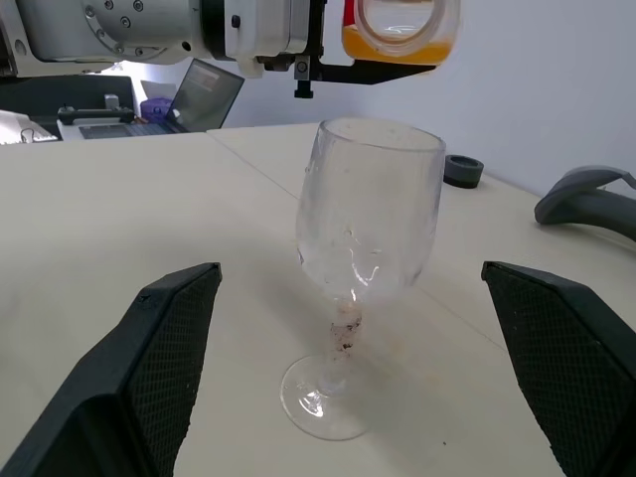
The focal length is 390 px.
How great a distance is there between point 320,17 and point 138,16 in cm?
10.1

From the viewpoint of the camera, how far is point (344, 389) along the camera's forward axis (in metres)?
0.262

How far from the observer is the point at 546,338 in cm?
7.8

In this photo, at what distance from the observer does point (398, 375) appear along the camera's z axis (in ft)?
0.912

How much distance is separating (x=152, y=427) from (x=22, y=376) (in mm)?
243

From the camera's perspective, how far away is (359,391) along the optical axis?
263 mm

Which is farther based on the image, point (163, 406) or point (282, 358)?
point (282, 358)

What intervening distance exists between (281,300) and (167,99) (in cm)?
88.0

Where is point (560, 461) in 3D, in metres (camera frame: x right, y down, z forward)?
(0.045, 0.041, 0.072)

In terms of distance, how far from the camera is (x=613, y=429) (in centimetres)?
6.0

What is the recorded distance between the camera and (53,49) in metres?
0.226

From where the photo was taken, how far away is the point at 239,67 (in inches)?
9.19

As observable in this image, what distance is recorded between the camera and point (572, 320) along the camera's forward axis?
7.0 cm

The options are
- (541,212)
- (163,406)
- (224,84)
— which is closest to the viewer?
(163,406)

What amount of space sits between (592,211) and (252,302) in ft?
1.512

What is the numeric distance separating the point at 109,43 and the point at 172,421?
0.232 metres

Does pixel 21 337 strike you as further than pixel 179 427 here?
Yes

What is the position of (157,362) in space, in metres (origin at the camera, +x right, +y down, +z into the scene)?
(-0.027, 0.021, 0.066)

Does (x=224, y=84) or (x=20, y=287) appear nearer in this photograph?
(x=20, y=287)

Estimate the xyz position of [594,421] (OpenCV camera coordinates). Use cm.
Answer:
(4.6, 3.0, 6.4)

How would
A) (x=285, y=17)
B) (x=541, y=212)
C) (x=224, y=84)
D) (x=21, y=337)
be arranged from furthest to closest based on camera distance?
(x=224, y=84) > (x=541, y=212) > (x=21, y=337) > (x=285, y=17)

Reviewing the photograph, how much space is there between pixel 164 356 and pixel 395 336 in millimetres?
264

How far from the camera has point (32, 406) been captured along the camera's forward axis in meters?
0.226
